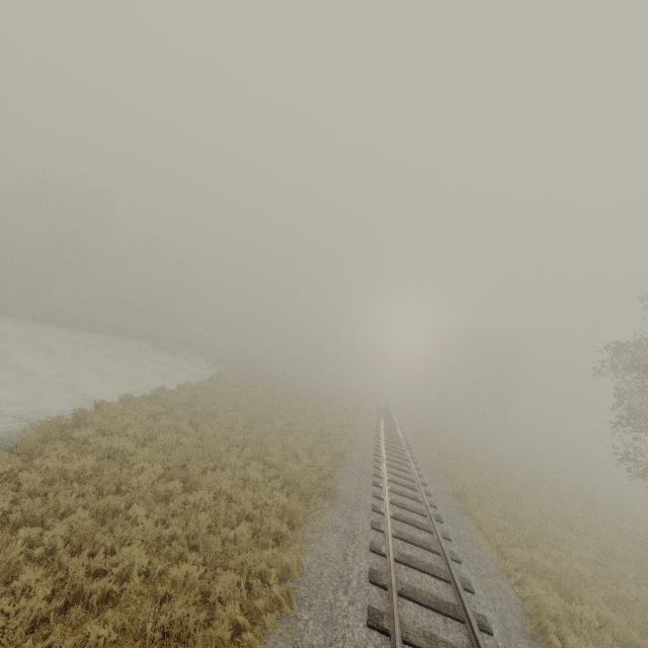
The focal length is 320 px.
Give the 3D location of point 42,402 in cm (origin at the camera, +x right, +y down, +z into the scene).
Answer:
(-1169, 325, 1343)

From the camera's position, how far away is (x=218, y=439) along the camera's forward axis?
1374cm

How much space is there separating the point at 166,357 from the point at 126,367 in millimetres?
11669

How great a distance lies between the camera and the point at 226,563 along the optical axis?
6.75m

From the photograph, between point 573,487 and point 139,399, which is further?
point 573,487

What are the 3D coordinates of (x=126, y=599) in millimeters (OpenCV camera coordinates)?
(-3231, 4504, 5289)

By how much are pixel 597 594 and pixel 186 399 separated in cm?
1832

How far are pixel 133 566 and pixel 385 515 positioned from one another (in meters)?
7.06

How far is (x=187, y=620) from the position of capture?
16.1 ft

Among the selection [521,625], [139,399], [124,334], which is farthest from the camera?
[124,334]

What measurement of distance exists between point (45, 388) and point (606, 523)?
31.4 m

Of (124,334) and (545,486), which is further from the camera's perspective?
(124,334)

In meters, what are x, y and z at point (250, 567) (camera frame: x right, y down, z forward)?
(-1.49, 4.95, 6.59)

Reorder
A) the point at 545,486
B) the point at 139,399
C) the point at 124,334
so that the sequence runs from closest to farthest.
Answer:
the point at 139,399 < the point at 545,486 < the point at 124,334

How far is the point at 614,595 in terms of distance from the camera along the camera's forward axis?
10.5 metres

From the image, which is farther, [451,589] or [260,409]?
[260,409]

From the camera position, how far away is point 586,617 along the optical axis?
8367mm
